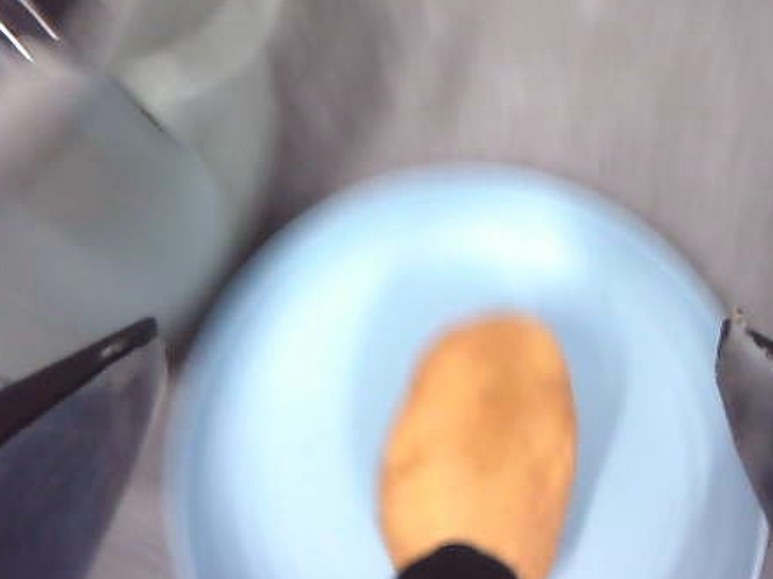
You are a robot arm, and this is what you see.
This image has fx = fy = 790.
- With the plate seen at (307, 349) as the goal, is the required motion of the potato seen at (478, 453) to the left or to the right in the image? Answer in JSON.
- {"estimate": "left"}
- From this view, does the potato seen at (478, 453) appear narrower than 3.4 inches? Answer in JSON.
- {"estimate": true}
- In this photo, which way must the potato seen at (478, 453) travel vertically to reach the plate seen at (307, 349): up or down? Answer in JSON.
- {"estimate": "up"}
